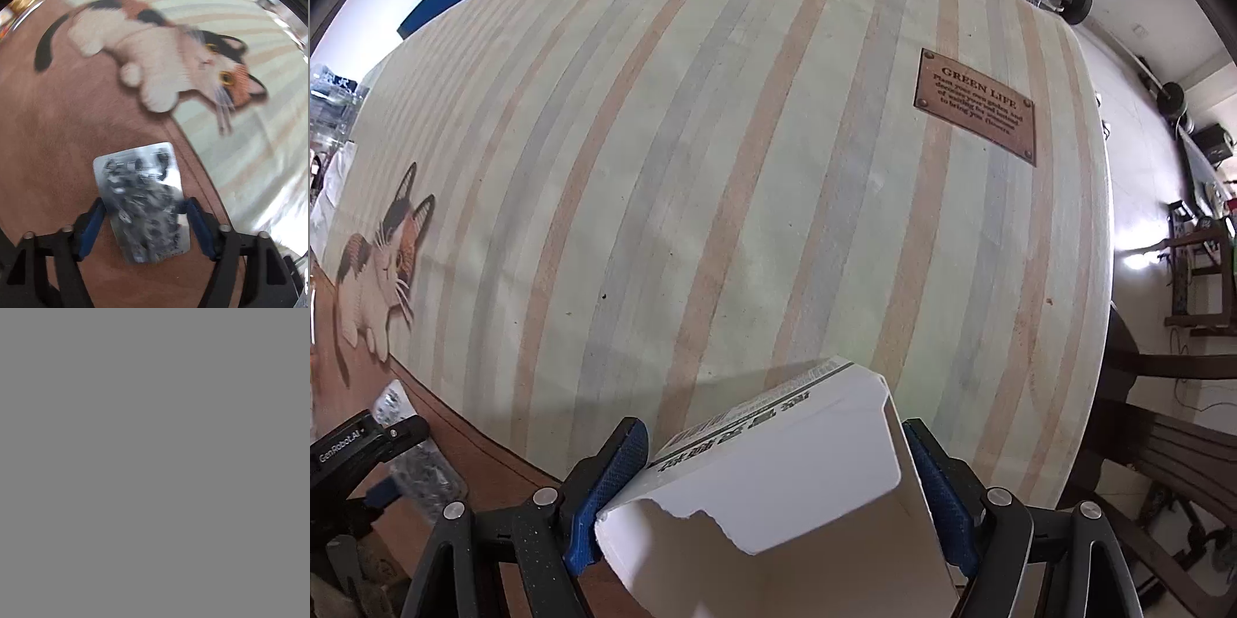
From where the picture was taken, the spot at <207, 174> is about 134 mm away.
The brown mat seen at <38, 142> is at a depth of 121 mm.
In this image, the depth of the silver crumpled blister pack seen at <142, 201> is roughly 114 mm.
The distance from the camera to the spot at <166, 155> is 122 mm.
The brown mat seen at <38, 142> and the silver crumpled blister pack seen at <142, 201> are 127 mm apart.
